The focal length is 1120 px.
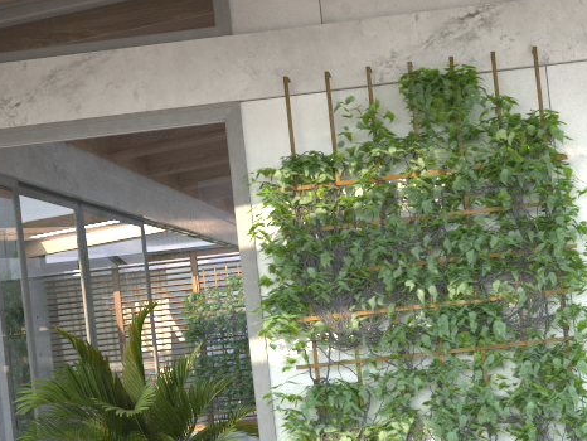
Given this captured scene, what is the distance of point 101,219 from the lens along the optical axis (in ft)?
18.7

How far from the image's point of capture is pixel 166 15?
5742mm

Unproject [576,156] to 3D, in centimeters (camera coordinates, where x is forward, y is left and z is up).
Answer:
(536, -137, 31)

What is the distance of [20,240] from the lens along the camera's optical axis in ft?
18.9

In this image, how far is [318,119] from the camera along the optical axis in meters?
5.56

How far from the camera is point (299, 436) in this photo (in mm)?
5246

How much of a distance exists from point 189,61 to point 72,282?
1.24 metres

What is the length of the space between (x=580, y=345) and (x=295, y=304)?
136cm

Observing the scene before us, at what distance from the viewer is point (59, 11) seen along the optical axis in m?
5.82

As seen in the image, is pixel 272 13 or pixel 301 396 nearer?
pixel 301 396

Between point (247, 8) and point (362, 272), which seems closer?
point (362, 272)

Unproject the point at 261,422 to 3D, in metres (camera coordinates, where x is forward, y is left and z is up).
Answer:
(5.46, 0.16, -0.99)

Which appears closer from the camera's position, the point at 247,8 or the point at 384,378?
the point at 384,378

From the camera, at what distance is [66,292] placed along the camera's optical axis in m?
5.70

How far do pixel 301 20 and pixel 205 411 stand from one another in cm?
198

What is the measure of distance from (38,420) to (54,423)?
0.28 ft

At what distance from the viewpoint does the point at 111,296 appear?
5.66 meters

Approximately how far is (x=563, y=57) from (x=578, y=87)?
163 millimetres

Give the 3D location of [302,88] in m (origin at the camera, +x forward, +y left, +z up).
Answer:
(5.55, -0.05, 0.64)

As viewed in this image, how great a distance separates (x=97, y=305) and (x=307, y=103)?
1447mm

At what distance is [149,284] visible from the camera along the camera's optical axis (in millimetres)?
5641
